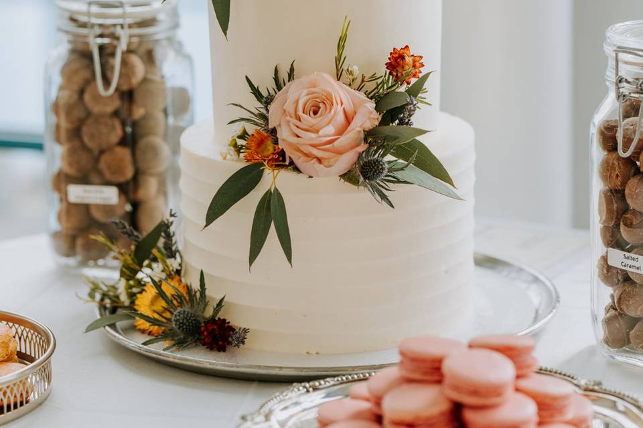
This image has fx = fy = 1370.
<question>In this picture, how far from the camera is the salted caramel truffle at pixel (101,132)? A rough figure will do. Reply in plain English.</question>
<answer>Close to 1.17 m.</answer>
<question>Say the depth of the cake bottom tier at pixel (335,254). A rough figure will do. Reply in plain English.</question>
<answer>Approximately 0.94 m.</answer>
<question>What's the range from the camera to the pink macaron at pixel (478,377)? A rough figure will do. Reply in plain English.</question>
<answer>Somewhere near 0.73 m.</answer>
